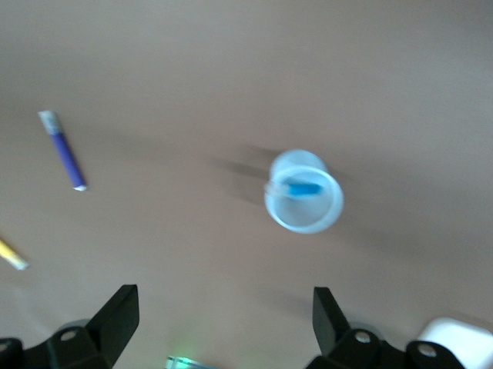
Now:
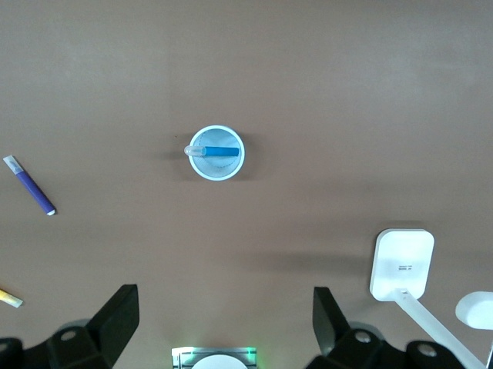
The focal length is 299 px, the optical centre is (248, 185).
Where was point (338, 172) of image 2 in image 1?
[421, 244]
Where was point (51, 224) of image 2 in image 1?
[75, 199]
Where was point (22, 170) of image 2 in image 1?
[60, 131]
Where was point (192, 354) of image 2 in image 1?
[187, 364]
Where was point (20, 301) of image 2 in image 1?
[25, 264]
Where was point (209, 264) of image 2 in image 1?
[237, 291]
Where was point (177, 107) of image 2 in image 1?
[264, 115]
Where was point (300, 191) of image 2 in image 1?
[368, 250]
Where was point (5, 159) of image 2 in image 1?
[41, 113]
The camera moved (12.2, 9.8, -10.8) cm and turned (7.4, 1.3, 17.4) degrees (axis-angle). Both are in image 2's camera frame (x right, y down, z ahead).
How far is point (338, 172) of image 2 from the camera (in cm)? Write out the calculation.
Match in image 1: (421, 244)
Lens distortion: small
With the camera's turn undone = (421, 244) rotated by (-7.4, -1.3, -17.4) degrees = (431, 229)
Shift in x = 431 - 338 = 93 px
Pixels from centre = 431 - 248 = 183 px
Depth = (focal length · move right - pixels from centre · move ahead) / shift = (299 · 12.2 - 183 · (-10.8)) / 93 = (3647.8 - (-1976.4)) / 93 = 5624.2 / 93 = 60.5 cm
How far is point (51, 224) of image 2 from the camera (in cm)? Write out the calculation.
Match in image 1: (75, 199)
Lens distortion: small
With the camera's turn undone = (75, 199) rotated by (-7.4, -1.3, -17.4) degrees = (80, 293)
Shift in y = 293 - 224 = 69 px
Pixels from centre = 293 - 185 = 108 px
Depth = (focal length · move down - pixels from centre · move ahead) / shift = (299 · 9.8 - 108 · (-10.8)) / 69 = (2930.2 - (-1166.4)) / 69 = 4096.6 / 69 = 59.4 cm
